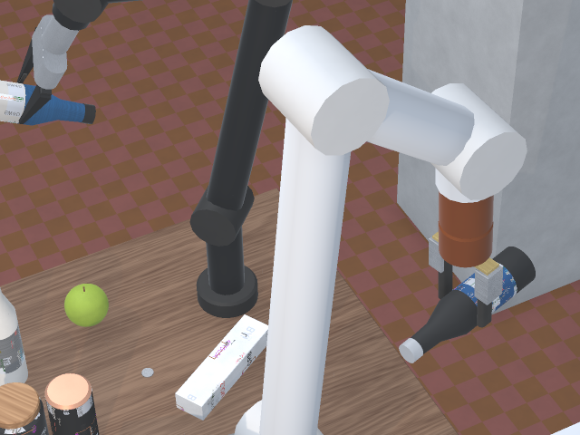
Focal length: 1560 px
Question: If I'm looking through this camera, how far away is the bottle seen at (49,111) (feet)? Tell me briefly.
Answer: The camera is 7.7 feet from the bottle seen at (49,111).

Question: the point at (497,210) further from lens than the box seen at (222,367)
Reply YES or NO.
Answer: YES

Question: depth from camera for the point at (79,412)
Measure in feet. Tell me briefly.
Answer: I'd estimate 7.2 feet.

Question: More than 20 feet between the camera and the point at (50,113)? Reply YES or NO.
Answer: NO

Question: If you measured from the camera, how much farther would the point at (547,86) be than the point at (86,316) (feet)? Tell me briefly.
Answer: The point at (547,86) is farther by 2.2 feet.

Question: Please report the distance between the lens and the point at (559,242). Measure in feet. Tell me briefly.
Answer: The depth is 11.3 feet.

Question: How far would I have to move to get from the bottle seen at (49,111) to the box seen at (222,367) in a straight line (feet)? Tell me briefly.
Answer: It comes to 1.5 feet.

